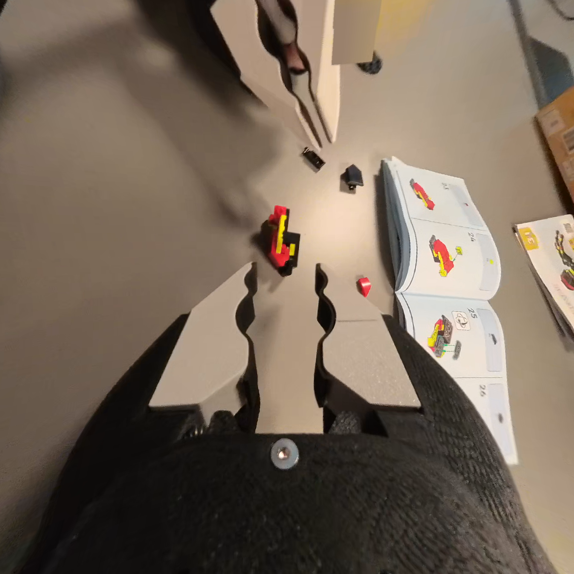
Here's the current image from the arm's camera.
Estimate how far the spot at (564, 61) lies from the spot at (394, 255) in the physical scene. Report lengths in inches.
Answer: approximately 21.4 in
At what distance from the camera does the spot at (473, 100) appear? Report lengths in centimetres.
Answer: approximately 30.6 cm
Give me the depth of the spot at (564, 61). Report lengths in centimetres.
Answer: approximately 40.2 cm
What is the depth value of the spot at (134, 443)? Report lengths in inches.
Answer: approximately 2.2 in
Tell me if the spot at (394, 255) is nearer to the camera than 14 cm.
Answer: no
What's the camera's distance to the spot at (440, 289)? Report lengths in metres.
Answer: approximately 0.207 m
